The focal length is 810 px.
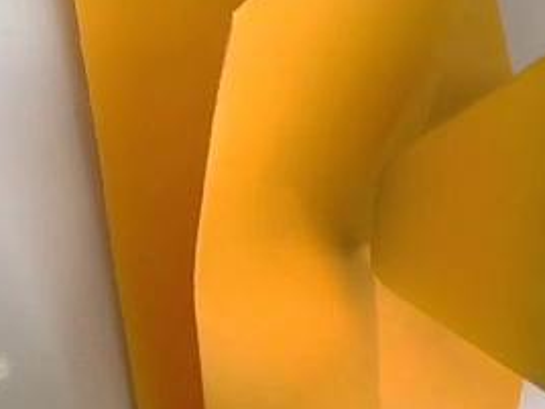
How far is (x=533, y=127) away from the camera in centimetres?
7.0

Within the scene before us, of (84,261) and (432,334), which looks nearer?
(84,261)

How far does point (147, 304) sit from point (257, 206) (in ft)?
0.053

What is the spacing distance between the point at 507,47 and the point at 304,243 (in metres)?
0.077

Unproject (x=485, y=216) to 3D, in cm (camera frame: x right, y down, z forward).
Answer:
(2.0, 0.1, 7.6)

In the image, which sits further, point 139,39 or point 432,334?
point 432,334

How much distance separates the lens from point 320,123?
0.094 m

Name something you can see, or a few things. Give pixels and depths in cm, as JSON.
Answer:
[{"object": "paper", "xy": [289, 204], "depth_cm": 9.3}]

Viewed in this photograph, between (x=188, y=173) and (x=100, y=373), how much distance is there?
0.025 meters

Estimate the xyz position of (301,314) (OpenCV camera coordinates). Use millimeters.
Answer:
(4, 13, 93)

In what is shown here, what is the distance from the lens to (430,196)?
85 mm

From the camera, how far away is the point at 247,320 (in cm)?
8.8

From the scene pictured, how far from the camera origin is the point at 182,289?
0.091 m

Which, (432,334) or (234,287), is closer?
(234,287)

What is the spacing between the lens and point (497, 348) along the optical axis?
0.072 meters

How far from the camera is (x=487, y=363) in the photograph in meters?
0.126

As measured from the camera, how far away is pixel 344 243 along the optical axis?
9.9 cm
